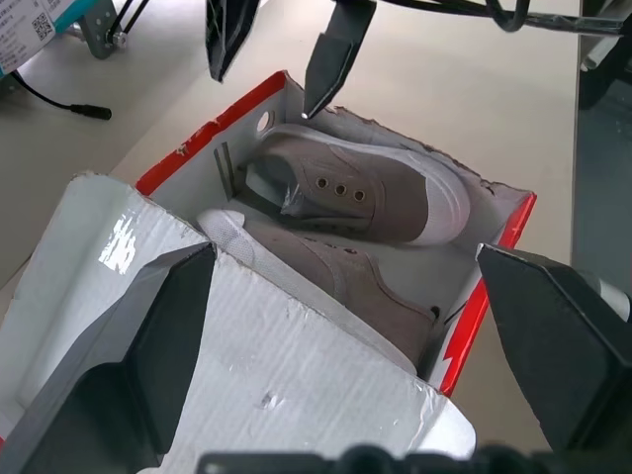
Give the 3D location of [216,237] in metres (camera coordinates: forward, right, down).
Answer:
(0.219, -0.056, 0.000)

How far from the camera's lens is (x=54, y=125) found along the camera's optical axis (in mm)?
339

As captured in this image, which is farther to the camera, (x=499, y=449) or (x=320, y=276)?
(x=320, y=276)

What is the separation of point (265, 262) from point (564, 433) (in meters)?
0.161

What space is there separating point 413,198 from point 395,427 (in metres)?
0.157

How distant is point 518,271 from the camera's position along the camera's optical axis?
0.087 metres

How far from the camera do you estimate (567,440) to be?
0.229 feet

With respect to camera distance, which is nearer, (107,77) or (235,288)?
(235,288)

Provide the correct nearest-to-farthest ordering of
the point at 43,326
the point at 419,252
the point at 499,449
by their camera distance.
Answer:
the point at 499,449
the point at 43,326
the point at 419,252

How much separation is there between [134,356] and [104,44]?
0.423 m

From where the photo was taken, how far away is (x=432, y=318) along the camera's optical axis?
23.3 centimetres

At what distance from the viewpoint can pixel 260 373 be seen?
188 mm

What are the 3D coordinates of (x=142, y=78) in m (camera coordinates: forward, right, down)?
(0.379, -0.169, -0.155)

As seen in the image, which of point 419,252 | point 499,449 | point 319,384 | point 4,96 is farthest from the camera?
point 4,96

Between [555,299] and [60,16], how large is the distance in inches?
14.98

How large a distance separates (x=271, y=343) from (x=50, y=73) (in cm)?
36.3

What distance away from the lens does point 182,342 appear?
0.080m

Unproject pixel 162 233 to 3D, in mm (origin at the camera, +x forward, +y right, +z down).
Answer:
(201, -79, -2)

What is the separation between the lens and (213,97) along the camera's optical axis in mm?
372

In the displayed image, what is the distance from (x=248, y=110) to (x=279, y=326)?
0.159 m

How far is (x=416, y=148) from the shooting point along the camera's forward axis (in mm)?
276

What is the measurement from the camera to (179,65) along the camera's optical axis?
1.289ft

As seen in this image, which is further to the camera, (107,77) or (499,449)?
(107,77)
